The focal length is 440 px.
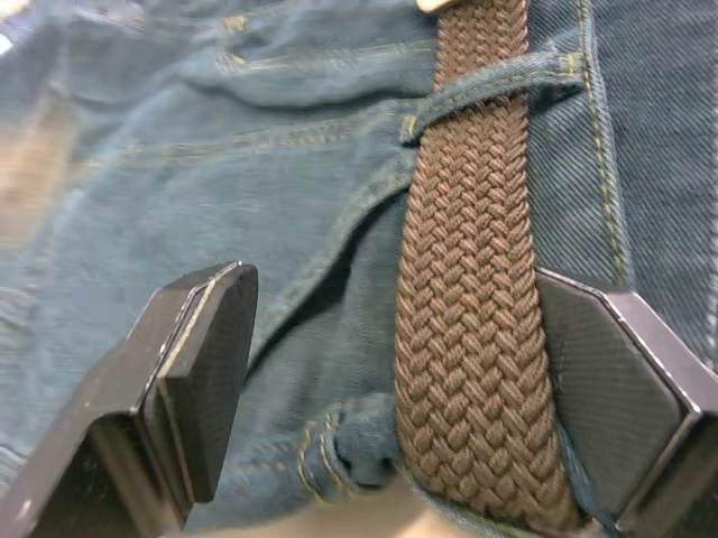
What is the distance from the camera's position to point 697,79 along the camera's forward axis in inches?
4.54

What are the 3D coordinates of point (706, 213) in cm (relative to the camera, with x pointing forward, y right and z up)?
(9.8, 7.9, 1.1)

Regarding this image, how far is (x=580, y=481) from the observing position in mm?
76

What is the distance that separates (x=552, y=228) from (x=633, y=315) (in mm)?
33

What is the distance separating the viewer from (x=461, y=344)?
0.304ft

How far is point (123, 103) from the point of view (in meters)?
0.26

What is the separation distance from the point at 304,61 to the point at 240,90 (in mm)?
36

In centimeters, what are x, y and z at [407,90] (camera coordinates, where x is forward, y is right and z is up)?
(16.1, 1.9, 6.4)

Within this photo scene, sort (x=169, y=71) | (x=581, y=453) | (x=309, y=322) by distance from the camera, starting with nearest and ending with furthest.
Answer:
(x=581, y=453) → (x=309, y=322) → (x=169, y=71)

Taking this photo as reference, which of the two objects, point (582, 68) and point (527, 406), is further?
point (582, 68)

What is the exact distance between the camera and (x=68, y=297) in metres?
0.20

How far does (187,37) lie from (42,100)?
4.99 inches

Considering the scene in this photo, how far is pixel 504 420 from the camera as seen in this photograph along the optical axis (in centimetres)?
8.1

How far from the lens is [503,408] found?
0.08 metres

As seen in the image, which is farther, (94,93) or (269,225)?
(94,93)

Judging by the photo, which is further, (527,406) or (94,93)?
(94,93)

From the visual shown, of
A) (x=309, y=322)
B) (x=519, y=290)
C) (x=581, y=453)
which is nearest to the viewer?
(x=581, y=453)

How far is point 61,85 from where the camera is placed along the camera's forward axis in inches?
11.52

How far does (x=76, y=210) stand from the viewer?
0.24 meters

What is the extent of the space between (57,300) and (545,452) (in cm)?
21.9

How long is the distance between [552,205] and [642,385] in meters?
0.05

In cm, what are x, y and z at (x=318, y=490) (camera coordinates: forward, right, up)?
(9.0, -0.8, -4.6)

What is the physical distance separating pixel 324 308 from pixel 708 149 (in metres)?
0.11
